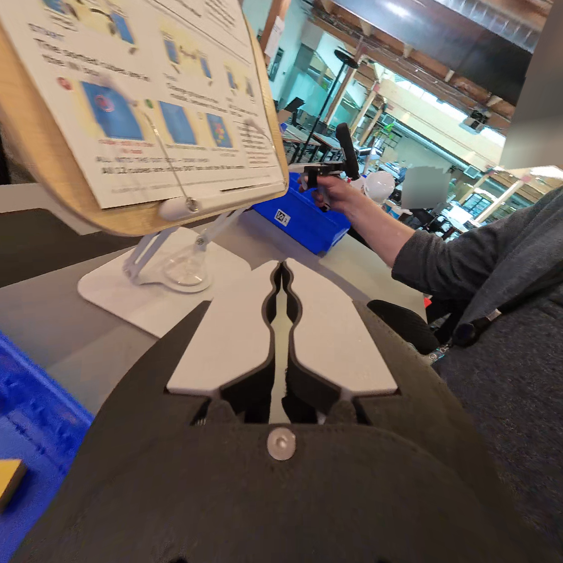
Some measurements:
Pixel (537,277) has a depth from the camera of 27.1 cm.
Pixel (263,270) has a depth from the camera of 11.3 cm.
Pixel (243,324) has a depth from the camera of 8.3 cm.
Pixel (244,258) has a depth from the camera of 47.9 cm.
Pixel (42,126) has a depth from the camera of 12.9 cm.
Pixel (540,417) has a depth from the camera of 21.1 cm.
